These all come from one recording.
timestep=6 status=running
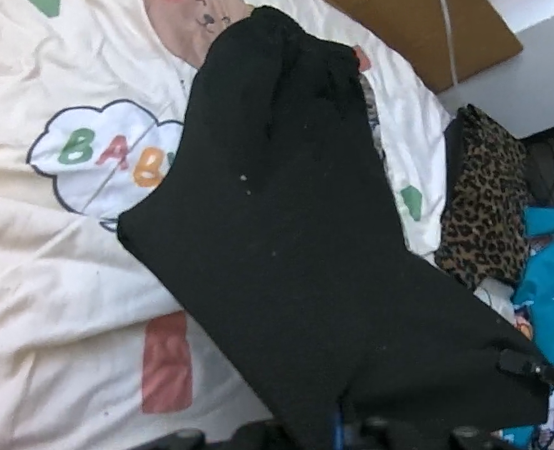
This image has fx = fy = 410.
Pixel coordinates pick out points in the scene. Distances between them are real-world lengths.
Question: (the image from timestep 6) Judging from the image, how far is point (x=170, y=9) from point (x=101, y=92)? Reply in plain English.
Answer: Straight line: 15.5 centimetres.

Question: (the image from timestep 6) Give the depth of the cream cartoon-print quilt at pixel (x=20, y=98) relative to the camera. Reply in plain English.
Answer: It's 30.6 centimetres away.

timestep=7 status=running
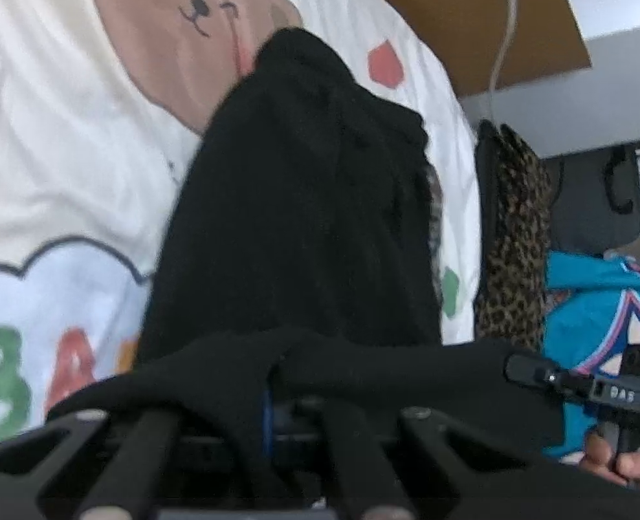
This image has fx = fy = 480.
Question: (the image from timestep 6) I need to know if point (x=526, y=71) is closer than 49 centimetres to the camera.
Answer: No

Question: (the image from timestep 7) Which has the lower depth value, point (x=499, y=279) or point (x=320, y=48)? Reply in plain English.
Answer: Point (x=320, y=48), I think.

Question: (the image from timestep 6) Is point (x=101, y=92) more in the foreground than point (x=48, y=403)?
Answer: No

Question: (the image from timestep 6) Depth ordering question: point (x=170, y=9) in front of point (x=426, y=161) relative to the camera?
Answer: Yes

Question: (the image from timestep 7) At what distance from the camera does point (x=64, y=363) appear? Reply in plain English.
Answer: About 17.8 centimetres.

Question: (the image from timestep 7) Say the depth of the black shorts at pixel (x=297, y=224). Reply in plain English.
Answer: 28.3 centimetres, roughly.

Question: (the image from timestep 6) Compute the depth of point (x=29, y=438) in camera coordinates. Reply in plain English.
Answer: That's 22.5 centimetres.

